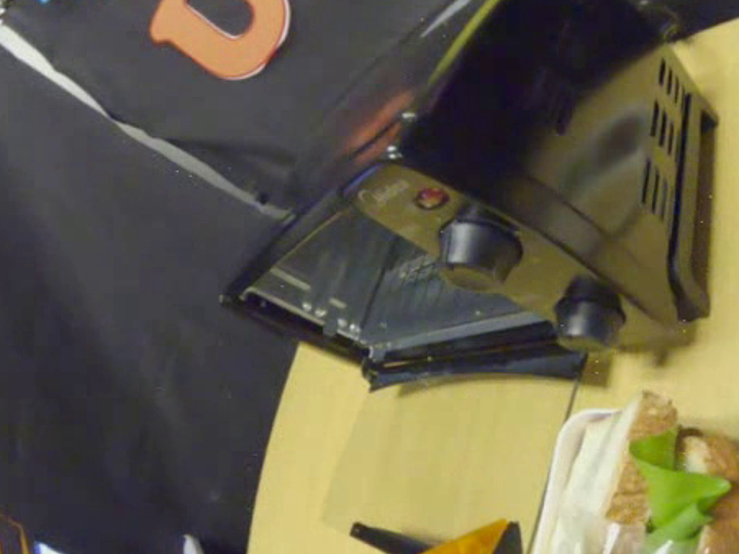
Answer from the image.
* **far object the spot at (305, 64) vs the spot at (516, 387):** The spot at (305, 64).
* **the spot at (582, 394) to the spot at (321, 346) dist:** 271 mm.
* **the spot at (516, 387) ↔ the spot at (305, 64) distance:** 675 mm.
